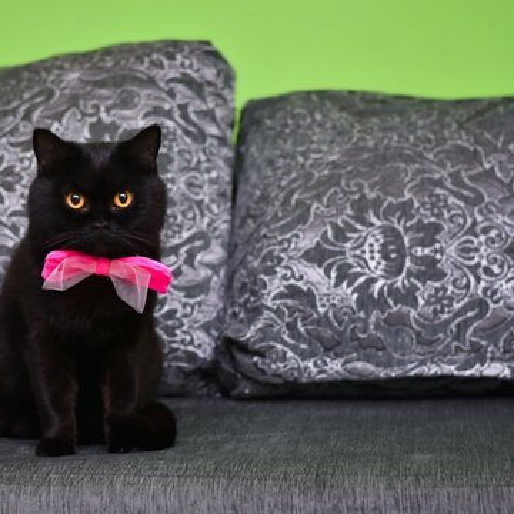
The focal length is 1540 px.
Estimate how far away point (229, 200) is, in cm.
170.3
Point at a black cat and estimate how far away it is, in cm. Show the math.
Position in the image: (82, 323)
Opposite edges: (50, 454), (104, 143)
Apparent span = √((104 − 50)² + (454 − 143)²) = 316 px
Actual span ≈ 28.5 cm
Distance from the camera = focal length × actual span ÷ apparent span = 1540 × 28.5 ÷ 316 = 138.9 cm
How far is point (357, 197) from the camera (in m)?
1.59
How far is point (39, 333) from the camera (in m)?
1.38
